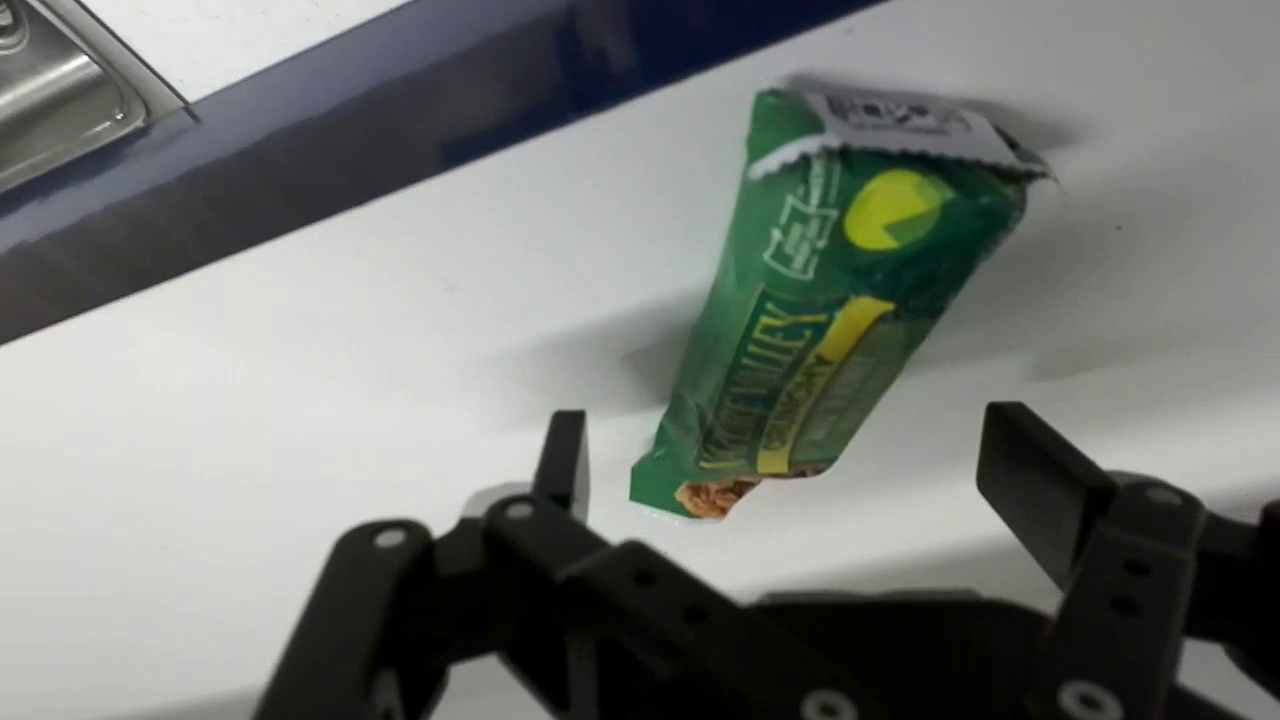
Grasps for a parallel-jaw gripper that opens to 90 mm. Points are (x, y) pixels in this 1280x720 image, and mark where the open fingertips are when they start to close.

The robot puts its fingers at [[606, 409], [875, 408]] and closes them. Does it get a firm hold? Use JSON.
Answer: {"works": true}

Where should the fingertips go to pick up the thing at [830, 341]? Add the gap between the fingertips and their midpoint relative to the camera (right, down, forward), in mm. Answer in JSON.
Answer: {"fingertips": [[607, 352], [919, 358]], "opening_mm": 70, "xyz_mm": [27, 1, 159]}

